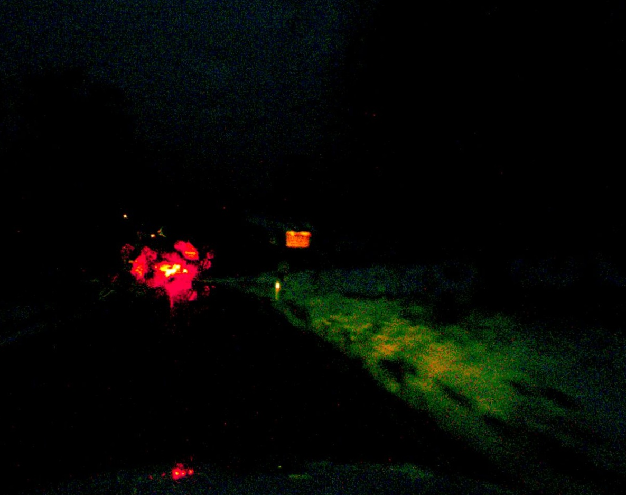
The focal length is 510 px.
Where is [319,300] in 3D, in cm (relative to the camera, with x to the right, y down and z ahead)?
(23, 199, 1961)

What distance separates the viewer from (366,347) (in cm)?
867

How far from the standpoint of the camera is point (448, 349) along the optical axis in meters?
7.17

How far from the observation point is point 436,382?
20.0 ft

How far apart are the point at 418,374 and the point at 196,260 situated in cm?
4834

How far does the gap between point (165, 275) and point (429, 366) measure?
39081 mm

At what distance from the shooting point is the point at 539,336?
6611 millimetres

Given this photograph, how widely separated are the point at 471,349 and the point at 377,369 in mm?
1248

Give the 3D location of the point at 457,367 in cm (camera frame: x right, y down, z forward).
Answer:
(168, 140, 623)

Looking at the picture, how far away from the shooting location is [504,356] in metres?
6.21

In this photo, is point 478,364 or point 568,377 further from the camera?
point 478,364

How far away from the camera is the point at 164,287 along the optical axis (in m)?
43.0

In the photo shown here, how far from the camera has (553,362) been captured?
561cm

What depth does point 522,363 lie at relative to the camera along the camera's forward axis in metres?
5.84

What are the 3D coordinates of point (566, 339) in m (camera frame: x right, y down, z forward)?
(2.89, 1.05, 6.24)

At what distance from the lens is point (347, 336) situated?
32.0 feet

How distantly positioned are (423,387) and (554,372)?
4.59 feet

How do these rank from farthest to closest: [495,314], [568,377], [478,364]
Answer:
[495,314], [478,364], [568,377]

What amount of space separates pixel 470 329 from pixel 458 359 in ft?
5.05

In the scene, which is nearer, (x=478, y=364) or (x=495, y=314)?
(x=478, y=364)

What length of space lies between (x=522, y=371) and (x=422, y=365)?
1438 millimetres

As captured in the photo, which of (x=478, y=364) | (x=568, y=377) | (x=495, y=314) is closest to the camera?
(x=568, y=377)
